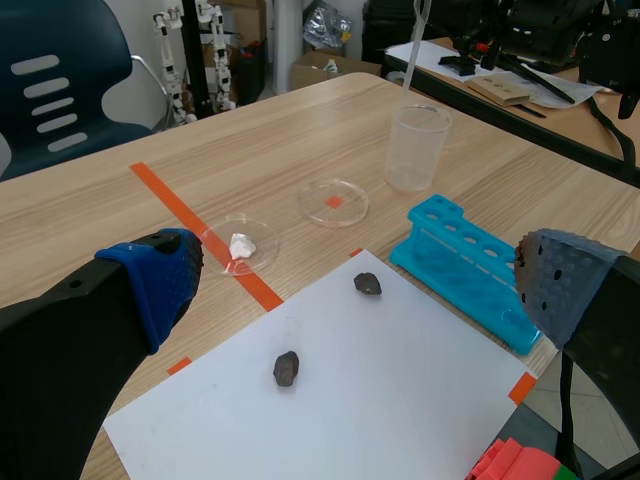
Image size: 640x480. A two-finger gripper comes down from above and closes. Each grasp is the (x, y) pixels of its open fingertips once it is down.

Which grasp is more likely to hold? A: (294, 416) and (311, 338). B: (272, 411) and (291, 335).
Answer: B

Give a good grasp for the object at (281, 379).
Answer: [[263, 369], [310, 373]]

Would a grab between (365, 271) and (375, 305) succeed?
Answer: Yes

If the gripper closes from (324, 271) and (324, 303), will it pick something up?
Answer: No

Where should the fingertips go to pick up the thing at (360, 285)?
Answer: [[342, 286], [390, 288]]

